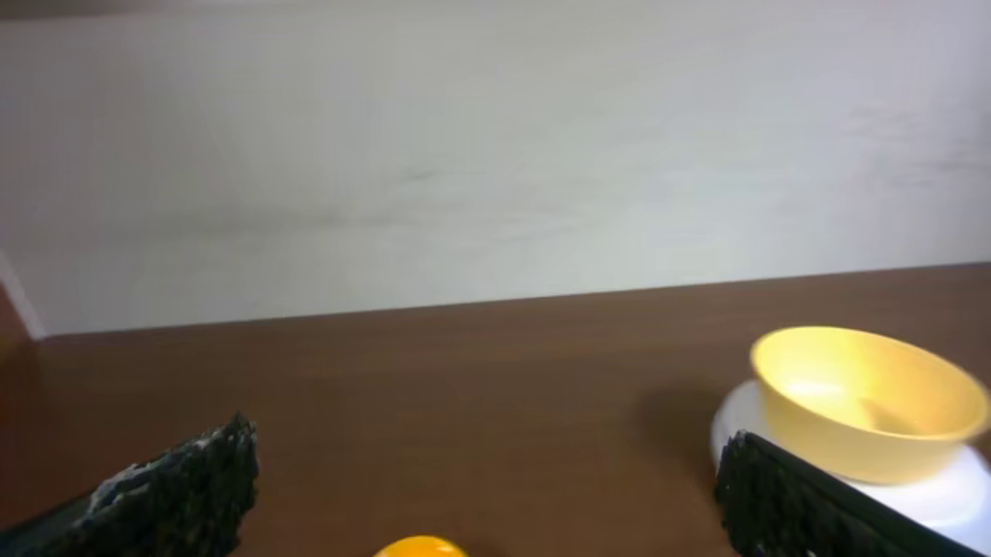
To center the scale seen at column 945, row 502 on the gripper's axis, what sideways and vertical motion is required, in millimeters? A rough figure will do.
Move 251 mm right and 162 mm down.

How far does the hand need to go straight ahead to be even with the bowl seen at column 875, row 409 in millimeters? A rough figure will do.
Estimated 197 mm.

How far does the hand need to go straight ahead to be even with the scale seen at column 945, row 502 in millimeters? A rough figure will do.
Estimated 125 mm.

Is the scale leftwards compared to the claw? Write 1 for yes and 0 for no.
0

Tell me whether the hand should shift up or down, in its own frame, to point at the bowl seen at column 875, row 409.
The gripper should go down.

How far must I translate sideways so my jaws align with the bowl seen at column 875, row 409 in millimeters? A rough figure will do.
260 mm right.

